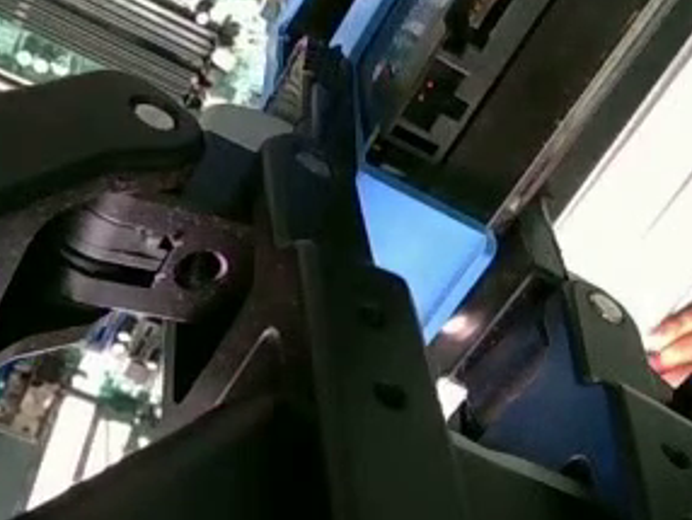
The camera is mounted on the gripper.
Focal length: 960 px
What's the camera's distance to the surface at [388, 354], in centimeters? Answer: 8.8 cm
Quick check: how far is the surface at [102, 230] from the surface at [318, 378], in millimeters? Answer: 34 mm
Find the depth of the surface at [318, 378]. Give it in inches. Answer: 3.2 in
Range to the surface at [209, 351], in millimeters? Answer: 112 mm
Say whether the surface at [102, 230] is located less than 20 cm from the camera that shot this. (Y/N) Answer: Y
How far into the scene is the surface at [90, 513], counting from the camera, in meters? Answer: 0.070 m
